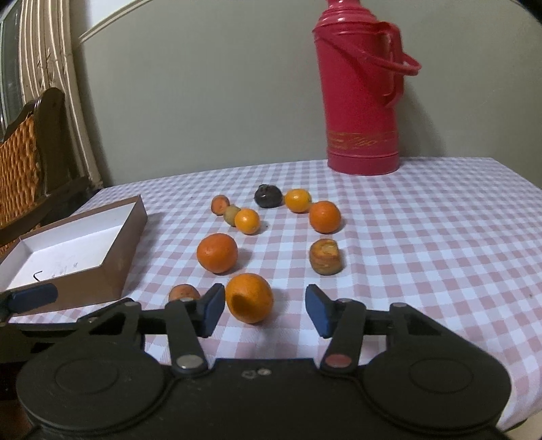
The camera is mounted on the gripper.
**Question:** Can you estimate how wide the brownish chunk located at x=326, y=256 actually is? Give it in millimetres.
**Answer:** 30 millimetres

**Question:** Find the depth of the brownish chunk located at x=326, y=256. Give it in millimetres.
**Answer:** 219 millimetres

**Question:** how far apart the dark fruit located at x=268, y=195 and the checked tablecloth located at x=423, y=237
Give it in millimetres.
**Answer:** 218 millimetres

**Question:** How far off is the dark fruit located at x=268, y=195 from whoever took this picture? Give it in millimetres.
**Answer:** 362 millimetres

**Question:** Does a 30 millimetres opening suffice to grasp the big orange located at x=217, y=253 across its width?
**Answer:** no

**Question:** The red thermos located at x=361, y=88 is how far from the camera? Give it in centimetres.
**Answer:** 35.7 centimetres

